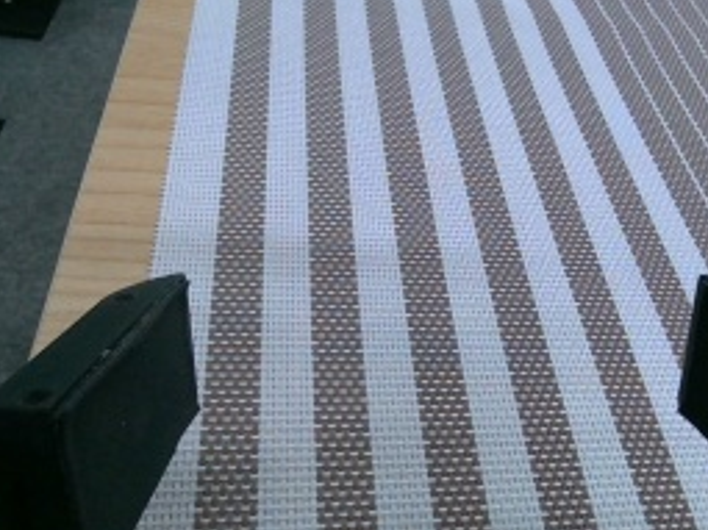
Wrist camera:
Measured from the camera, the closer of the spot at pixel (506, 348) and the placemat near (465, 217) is the spot at pixel (506, 348).
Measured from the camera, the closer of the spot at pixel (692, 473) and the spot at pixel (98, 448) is the spot at pixel (98, 448).
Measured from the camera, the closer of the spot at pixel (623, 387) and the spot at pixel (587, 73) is the spot at pixel (623, 387).
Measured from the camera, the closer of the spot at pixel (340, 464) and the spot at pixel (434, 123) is the spot at pixel (340, 464).
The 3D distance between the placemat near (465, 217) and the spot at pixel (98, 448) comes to 119 mm.
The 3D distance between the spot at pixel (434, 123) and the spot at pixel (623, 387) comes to 97 mm.
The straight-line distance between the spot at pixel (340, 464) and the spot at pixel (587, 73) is 172 mm.
